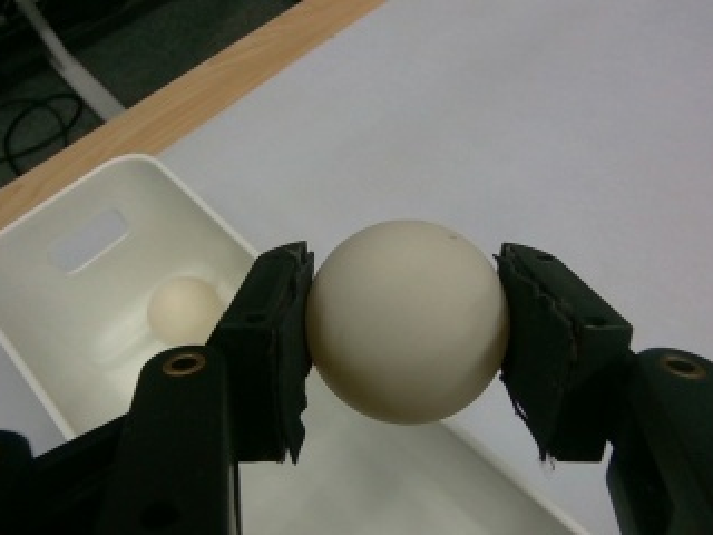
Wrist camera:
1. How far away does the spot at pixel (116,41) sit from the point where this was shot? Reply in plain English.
From the lens, the spot at pixel (116,41) is about 161.2 cm away.
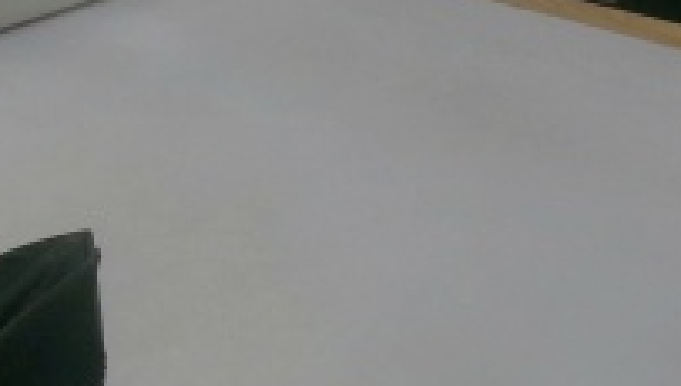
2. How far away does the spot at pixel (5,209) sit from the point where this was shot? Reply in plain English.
From the lens, the spot at pixel (5,209) is about 29.2 cm away.
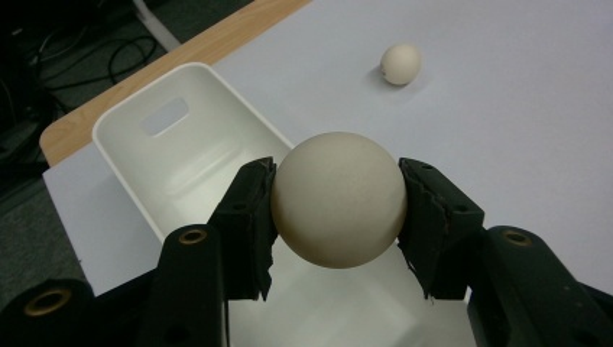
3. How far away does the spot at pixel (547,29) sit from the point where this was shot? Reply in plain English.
From the lens, the spot at pixel (547,29) is about 34.7 cm away.
